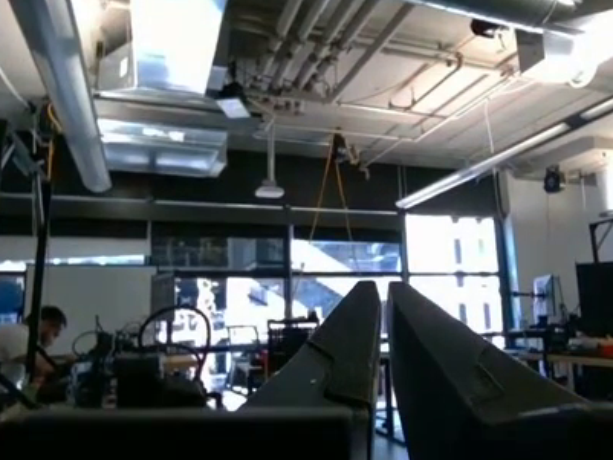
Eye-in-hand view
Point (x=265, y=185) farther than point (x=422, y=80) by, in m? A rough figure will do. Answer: 1.1
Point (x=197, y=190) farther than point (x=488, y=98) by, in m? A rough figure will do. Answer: 0.9
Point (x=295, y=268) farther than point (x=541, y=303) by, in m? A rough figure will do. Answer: 0.8
